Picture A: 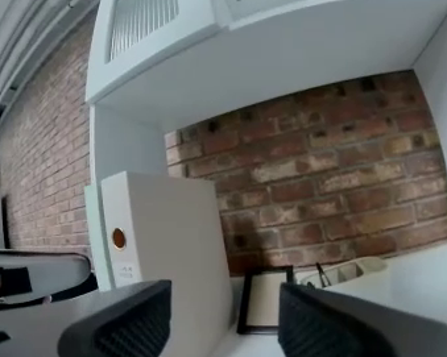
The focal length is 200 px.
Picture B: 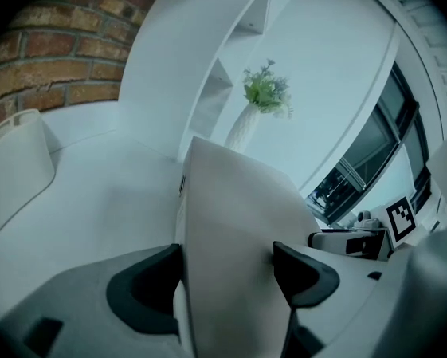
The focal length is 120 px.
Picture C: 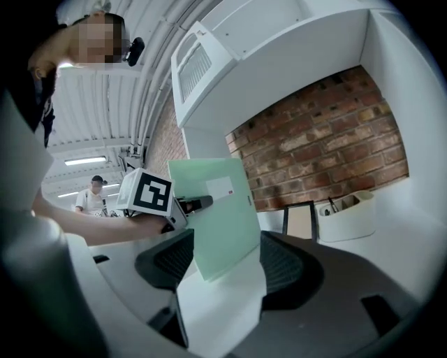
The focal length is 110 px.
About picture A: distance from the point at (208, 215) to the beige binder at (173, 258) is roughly 13 centimetres
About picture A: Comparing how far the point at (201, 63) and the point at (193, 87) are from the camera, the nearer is the point at (201, 63).
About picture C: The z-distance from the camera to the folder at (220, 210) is 28 centimetres.
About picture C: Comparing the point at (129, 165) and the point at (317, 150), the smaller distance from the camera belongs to the point at (317, 150).
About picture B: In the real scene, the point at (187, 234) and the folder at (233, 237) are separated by 4 centimetres, point to point.
